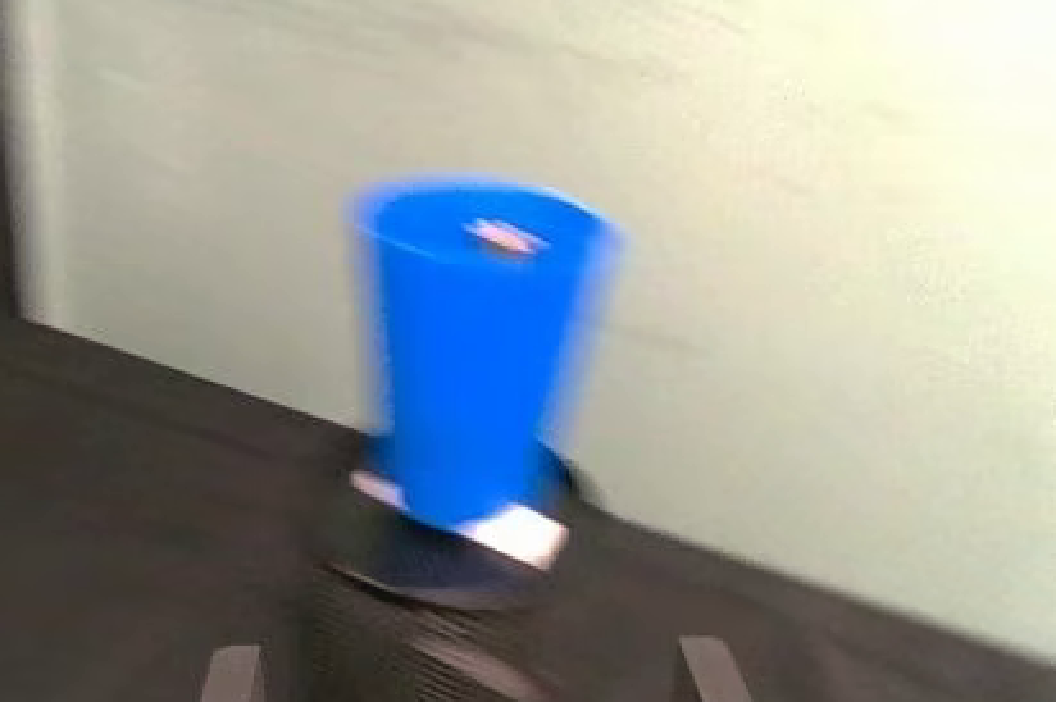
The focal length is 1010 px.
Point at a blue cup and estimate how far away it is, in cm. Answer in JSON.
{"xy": [488, 270], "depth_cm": 22.7}
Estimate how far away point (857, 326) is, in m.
0.66
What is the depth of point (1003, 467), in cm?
65.3
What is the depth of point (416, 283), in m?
0.23
